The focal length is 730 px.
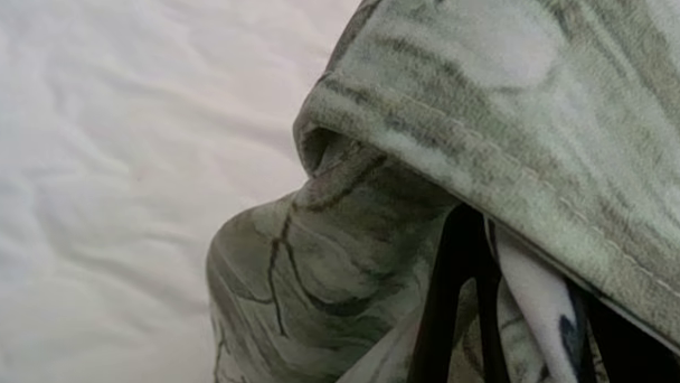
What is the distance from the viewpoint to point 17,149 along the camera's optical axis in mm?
534

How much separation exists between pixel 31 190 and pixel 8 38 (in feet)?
0.52

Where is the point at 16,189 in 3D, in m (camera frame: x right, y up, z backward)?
(-0.208, -0.001, -0.512)

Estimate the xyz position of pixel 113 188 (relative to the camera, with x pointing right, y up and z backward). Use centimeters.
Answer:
(-15.2, 0.0, -52.9)

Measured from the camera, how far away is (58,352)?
0.43 meters

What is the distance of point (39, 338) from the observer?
44.0cm

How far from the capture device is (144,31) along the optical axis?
0.65 m

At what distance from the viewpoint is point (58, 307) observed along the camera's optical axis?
456mm

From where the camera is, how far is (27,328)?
444mm

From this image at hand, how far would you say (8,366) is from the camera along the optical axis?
1.399 ft

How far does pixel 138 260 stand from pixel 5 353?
94 millimetres

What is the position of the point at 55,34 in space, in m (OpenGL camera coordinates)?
(-0.219, 0.121, -0.622)

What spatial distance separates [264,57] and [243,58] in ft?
0.06

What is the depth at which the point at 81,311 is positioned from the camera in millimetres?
456

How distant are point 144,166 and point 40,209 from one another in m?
0.08

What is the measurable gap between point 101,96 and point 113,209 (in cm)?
11.2

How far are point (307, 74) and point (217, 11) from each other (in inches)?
4.02

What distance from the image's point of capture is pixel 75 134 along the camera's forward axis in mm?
555
